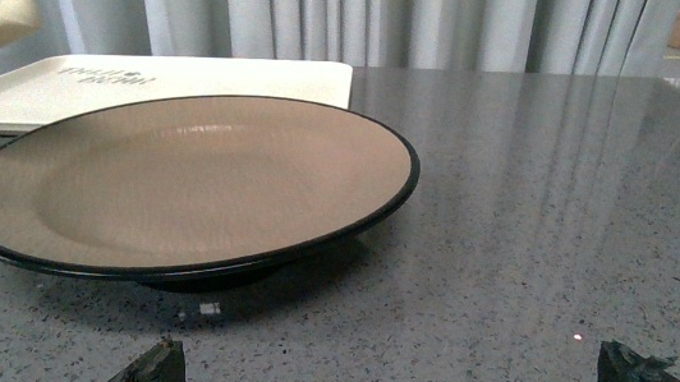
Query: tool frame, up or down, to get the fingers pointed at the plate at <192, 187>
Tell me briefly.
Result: It's down.
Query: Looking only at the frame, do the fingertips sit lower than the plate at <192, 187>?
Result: Yes.
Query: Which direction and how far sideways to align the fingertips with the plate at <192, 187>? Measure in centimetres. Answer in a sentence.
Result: The lateral shift required before the jaws line up with the plate at <192, 187> is 9 cm left.
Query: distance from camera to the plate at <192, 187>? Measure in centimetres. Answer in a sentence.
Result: The plate at <192, 187> lies at roughly 30 cm from the camera.
